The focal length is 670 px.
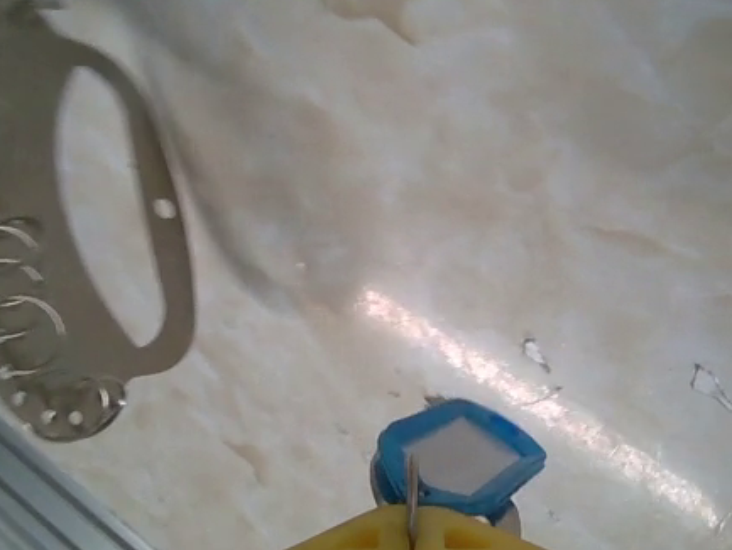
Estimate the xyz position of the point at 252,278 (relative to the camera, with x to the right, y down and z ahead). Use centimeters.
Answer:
(-4.4, 0.1, 26.4)

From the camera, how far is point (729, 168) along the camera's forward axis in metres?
0.174

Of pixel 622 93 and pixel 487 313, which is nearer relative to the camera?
pixel 622 93

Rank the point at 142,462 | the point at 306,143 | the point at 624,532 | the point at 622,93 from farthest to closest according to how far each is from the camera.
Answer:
the point at 142,462 → the point at 306,143 → the point at 624,532 → the point at 622,93

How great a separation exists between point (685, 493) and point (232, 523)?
0.635 feet

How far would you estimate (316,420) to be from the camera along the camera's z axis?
26.3 centimetres

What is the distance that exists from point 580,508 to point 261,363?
13.3 cm

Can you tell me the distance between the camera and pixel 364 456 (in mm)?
256

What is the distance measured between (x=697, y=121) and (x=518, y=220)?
58mm

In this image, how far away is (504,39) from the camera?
0.647 ft

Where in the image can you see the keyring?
(178, 291)

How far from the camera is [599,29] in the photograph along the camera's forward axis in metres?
0.184

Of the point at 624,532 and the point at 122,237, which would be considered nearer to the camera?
the point at 624,532

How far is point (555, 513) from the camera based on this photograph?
22.0 centimetres

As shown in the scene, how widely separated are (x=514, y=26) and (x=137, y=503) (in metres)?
0.277

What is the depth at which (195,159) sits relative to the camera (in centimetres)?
26.5

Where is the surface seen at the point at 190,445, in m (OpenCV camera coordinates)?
(-0.078, 0.077, 0.302)

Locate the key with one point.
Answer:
(460, 454)

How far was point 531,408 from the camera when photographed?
217mm
